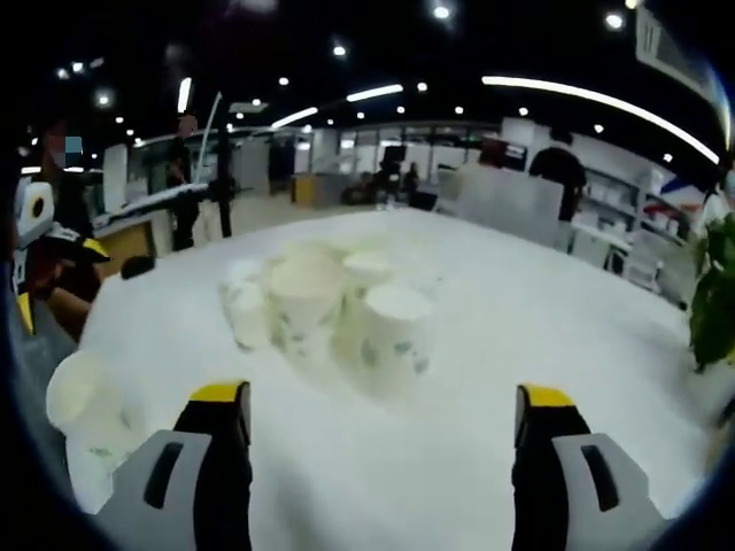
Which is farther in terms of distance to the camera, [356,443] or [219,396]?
[356,443]

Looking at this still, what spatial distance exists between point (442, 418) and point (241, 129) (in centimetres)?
686.9

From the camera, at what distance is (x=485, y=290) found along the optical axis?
38.5cm

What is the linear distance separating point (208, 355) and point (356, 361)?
0.523 feet

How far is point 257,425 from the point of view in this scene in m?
0.146

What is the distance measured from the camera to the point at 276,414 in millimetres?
159

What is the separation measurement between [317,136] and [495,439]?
6.048 m

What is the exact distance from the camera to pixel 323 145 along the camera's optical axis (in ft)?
16.266

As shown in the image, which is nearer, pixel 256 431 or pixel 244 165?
pixel 256 431

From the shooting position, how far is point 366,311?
0.167m

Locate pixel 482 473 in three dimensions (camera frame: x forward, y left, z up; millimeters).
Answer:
(119, -74, -138)

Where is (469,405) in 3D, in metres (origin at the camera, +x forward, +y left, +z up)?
(0.180, -0.078, -0.110)

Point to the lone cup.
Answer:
(86, 403)

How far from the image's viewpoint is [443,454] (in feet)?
0.455

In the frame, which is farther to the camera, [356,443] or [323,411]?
[323,411]

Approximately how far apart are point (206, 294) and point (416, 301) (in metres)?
0.320

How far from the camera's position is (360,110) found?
15.088 feet

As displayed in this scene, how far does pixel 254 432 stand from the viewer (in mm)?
140
